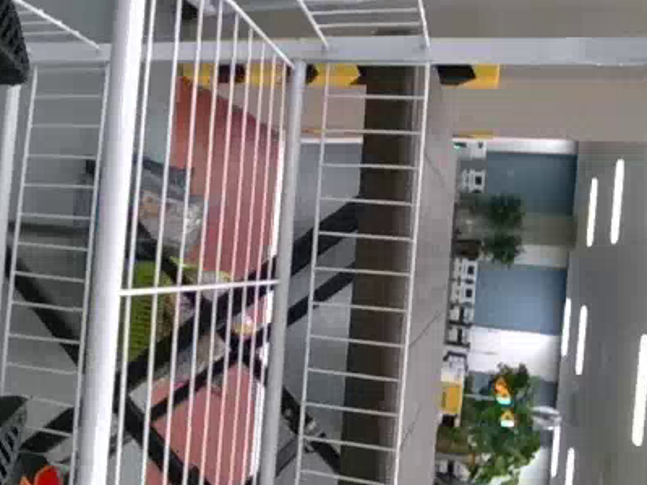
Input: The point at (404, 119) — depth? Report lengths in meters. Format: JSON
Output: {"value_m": 0.46}
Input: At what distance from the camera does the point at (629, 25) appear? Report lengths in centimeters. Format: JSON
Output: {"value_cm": 138}
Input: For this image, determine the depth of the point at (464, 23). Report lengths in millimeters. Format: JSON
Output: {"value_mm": 1483}
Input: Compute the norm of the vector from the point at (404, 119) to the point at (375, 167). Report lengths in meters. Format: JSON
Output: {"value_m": 0.04}
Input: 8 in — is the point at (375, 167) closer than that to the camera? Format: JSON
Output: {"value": false}
